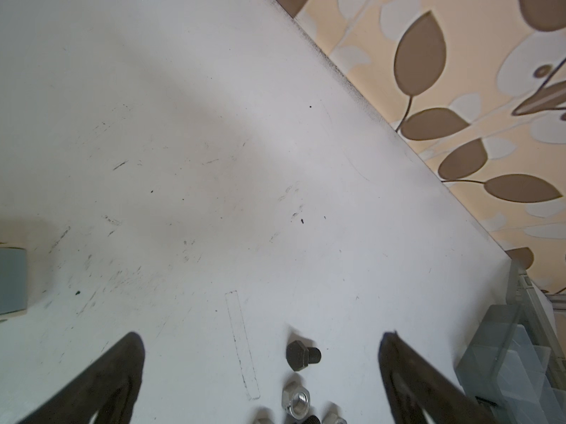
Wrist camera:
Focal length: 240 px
Query: Estimate how far from the lens pixel (385, 174) is. (in inches)
Result: 16.3 in
Query: I need to know which of the silver nut @ (297, 400) and pixel (86, 298) is farther from the camera.
Result: The silver nut @ (297, 400)
Query: From the camera, how far is pixel (148, 214)? (in inches)
Result: 7.7 in
Query: What is the depth value of the black bolt @ (302, 355)? (in inches)
Result: 8.8 in
Query: Pixel (524, 283): more than 48 in from the lens or not?
Result: Nope
Query: I want to know how far pixel (385, 174) is from the silver nut @ (297, 400). (in inches)
Result: 13.2 in
Query: Camera-to-pixel (11, 41) range? (in inches)
Result: 6.6 in
Query: what is distance between pixel (0, 33) and the black bolt @ (302, 355)
(in inches)
Result: 14.0 in
